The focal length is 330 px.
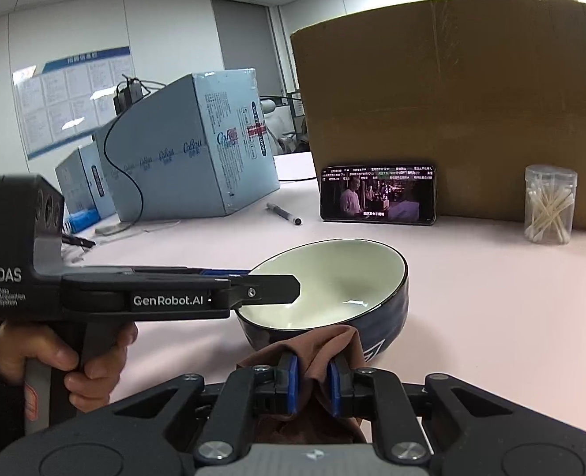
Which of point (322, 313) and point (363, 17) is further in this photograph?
point (363, 17)

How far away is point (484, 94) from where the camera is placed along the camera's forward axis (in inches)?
11.97

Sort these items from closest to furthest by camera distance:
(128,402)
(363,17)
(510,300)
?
(128,402) < (510,300) < (363,17)

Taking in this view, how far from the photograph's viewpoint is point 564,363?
14.4 cm

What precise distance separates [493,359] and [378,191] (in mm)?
283

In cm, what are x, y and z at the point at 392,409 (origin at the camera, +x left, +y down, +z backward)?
(-2.3, 4.0, -6.7)

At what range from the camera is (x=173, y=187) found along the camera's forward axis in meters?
0.661

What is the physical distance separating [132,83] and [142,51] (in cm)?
248.3

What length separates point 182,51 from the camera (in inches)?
115.65

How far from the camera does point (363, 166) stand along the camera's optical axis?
0.429 metres

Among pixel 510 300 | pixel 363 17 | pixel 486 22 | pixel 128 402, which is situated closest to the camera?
pixel 128 402

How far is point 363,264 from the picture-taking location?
0.241 metres

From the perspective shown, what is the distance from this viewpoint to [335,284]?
0.254 m

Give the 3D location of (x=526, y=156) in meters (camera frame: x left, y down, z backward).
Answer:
(-0.264, -0.102, -0.302)

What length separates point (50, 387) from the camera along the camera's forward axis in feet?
0.479

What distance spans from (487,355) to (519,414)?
0.482 feet

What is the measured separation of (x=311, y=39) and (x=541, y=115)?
0.310 metres

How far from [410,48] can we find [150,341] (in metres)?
0.426

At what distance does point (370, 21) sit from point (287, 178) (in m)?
0.487

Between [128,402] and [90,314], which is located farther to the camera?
[90,314]

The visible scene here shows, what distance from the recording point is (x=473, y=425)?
54 mm

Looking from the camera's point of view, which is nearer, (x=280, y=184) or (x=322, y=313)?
(x=322, y=313)

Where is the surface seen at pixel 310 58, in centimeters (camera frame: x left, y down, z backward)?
(-2.1, -25.3, -41.3)
